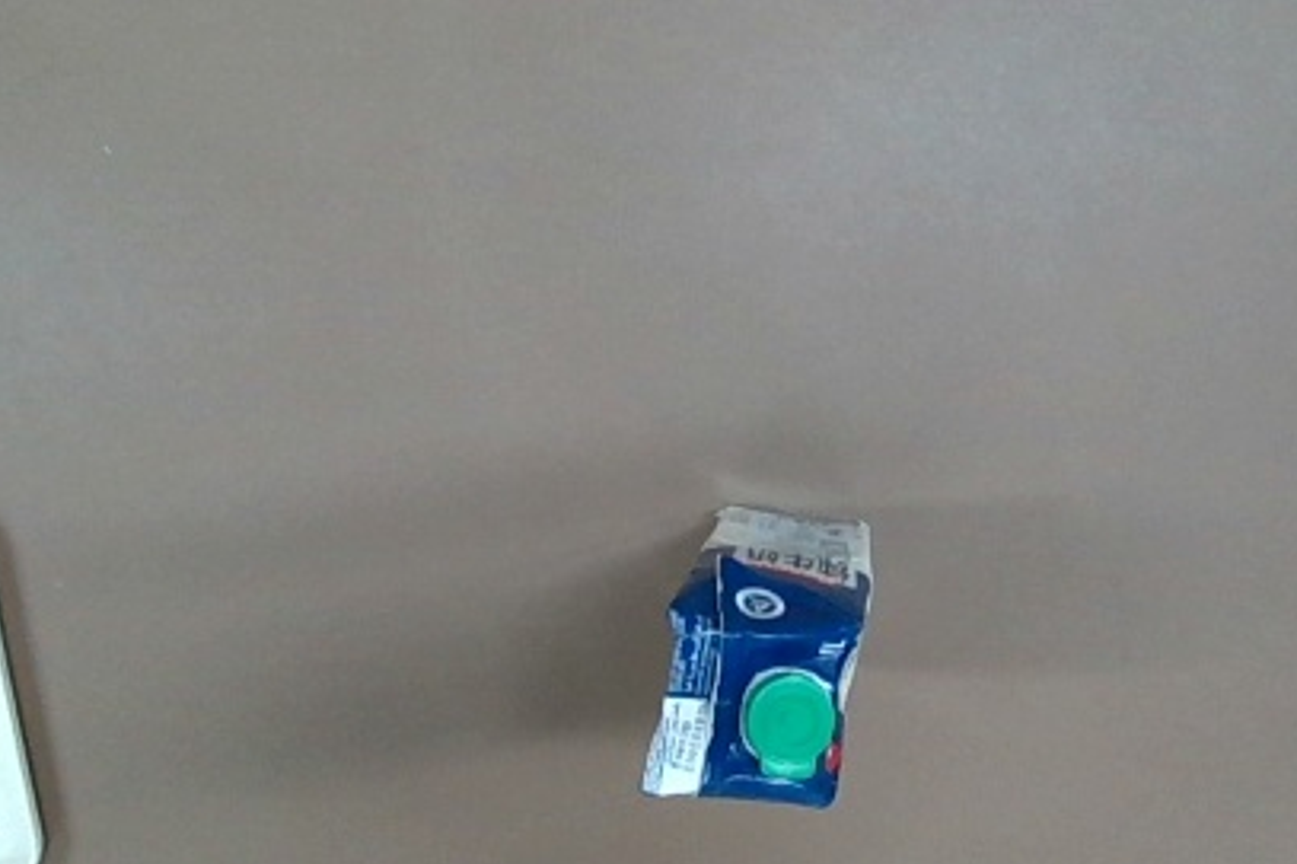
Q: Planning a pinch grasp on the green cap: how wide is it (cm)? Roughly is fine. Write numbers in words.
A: Three centimetres
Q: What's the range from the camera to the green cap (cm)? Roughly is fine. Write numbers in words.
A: Forty-two centimetres
